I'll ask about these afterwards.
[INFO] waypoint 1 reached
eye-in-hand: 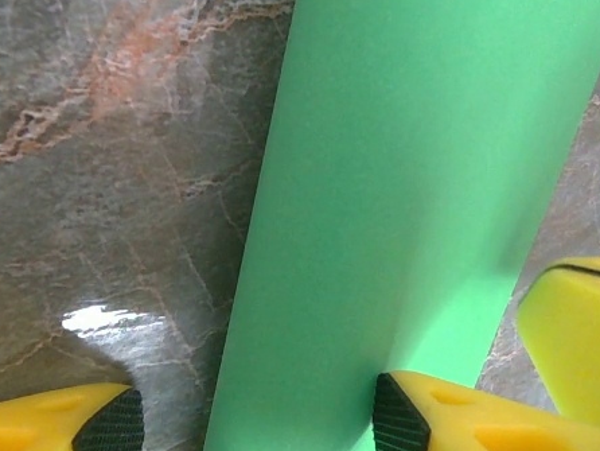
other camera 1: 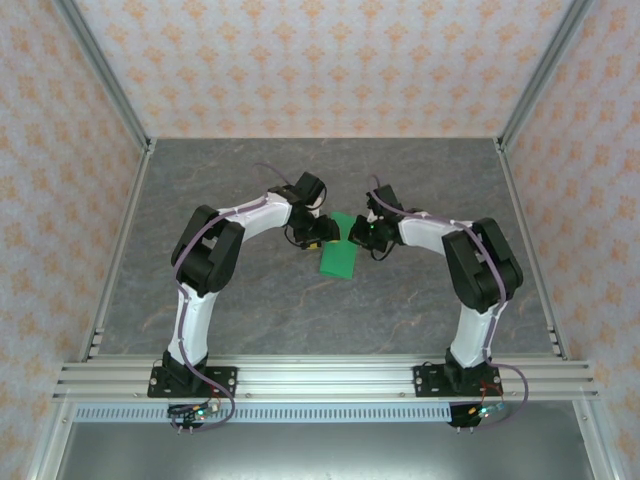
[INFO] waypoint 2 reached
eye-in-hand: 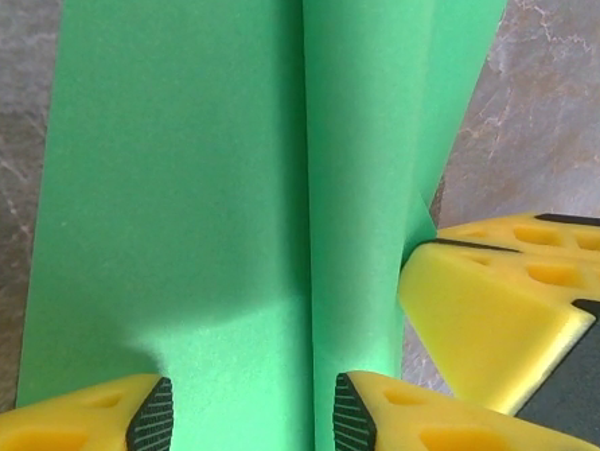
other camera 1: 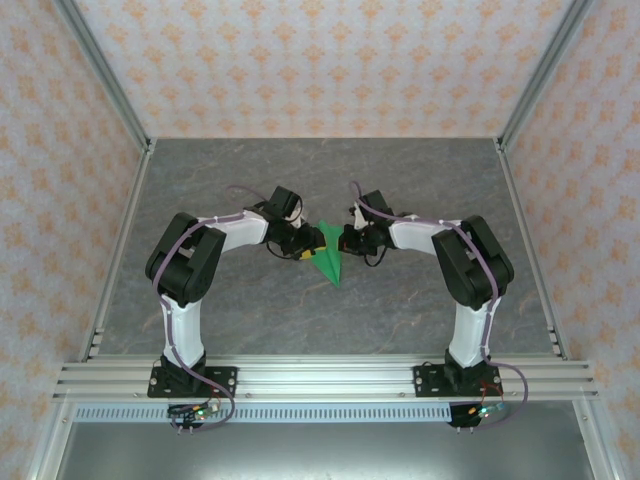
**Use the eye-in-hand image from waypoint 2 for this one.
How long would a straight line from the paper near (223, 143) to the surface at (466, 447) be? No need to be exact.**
5 cm.

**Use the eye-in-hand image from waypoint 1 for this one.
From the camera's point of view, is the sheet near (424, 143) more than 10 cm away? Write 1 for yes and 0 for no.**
0

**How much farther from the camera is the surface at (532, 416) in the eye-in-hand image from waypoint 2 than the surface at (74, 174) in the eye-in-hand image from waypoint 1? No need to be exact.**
4 cm.

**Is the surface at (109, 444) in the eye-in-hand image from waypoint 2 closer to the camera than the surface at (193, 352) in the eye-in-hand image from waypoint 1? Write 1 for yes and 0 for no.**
1

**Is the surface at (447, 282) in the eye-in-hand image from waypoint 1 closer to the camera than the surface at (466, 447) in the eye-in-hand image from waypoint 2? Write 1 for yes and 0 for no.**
0

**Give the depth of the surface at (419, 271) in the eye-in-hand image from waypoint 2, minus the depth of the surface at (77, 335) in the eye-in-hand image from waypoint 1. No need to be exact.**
5 cm.

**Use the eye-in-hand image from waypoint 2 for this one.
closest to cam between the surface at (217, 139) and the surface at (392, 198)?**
The surface at (217, 139).

